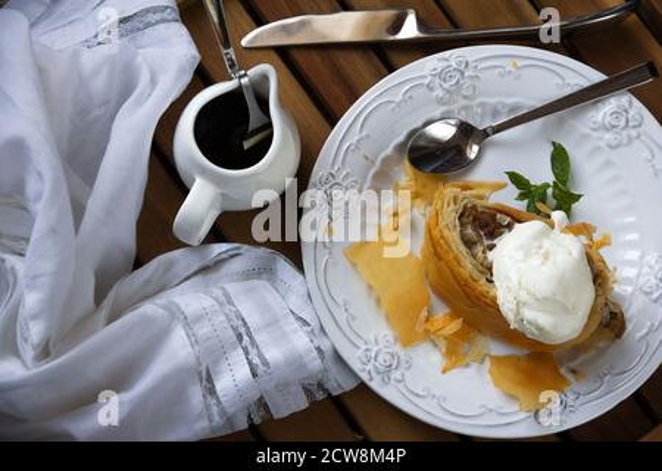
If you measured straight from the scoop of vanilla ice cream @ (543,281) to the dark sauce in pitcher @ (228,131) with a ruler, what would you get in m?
0.184 metres
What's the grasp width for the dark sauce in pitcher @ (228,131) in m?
0.040 metres
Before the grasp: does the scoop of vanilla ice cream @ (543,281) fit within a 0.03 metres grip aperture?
No
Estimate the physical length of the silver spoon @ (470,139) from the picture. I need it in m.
0.147 metres
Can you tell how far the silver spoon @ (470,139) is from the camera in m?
0.714 metres
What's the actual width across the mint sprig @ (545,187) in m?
0.040 metres
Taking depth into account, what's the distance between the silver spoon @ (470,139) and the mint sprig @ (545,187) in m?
0.050 metres
